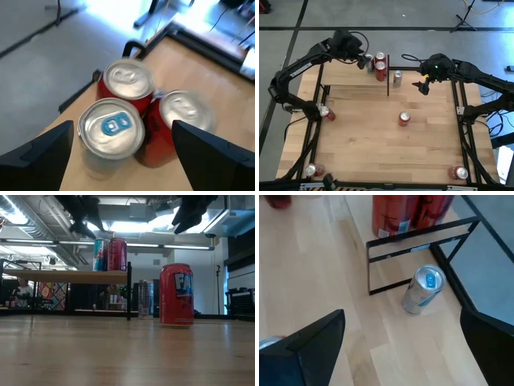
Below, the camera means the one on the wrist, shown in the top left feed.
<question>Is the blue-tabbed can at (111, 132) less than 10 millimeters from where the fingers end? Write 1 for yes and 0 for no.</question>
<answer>0</answer>
